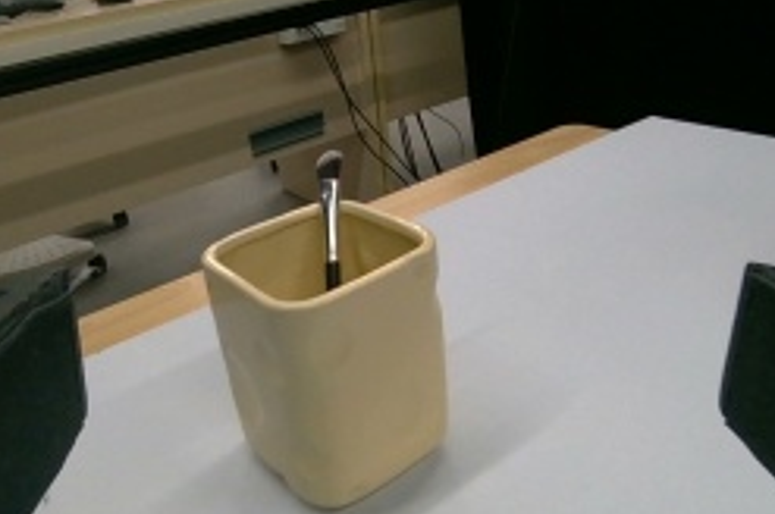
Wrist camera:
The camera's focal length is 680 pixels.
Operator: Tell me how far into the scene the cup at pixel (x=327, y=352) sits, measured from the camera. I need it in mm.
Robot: ~259 millimetres
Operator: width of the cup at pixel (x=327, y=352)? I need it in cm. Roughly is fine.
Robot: ~10 centimetres
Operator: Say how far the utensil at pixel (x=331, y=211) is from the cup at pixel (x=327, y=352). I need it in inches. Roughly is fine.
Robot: ~3 inches
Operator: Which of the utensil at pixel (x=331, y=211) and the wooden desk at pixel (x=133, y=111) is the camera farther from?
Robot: The wooden desk
